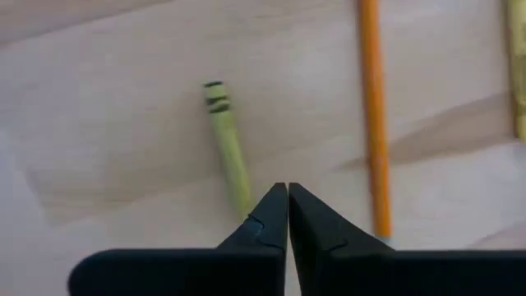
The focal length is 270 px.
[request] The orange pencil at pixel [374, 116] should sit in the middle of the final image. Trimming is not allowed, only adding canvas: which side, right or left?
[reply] Right
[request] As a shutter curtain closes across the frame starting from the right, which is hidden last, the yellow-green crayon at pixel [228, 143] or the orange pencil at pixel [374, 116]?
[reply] The yellow-green crayon
